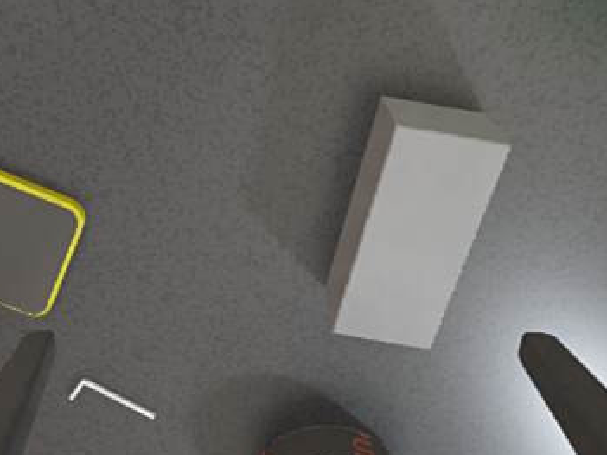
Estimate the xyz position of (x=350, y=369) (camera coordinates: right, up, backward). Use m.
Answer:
(0.024, -0.077, -0.383)

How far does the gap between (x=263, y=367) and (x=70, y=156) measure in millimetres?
160

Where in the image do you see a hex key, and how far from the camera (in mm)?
[111, 395], 382 mm

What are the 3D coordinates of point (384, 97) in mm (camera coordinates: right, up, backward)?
(35, 58, -302)

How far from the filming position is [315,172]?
32.1cm

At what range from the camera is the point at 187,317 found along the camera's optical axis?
36.0 centimetres

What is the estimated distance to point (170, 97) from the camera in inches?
11.71

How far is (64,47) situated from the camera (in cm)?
28.2

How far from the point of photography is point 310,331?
36.8 centimetres

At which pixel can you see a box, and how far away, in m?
[412, 220], 0.295 m

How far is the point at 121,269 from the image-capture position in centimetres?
34.2

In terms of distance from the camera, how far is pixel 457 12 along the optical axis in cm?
28.8

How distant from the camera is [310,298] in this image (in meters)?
0.358
